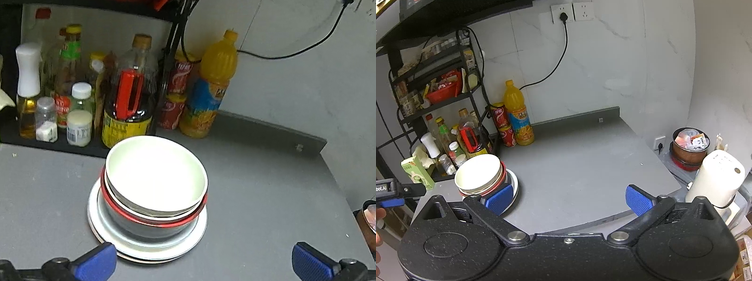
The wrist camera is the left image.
**Set the gripper width for the orange juice bottle at (210,88): how wide is it? (Unit: meters) Tell me briefly.**
Around 0.071 m across.

**Give the depth of the white bowl at (156,176) relative to the camera. (Unit: meters) Tell me briefly.**
Its depth is about 0.379 m.

**Between the white bowl at (156,176) and the grey counter at (262,192), what's the distance? (Unit: meters) Tell me briefly.**
My estimate is 0.310 m.

**What's the distance from my viewpoint to the black rack at (81,5)? (Unit: meters) Tell me briefly.**
0.325 m or so.

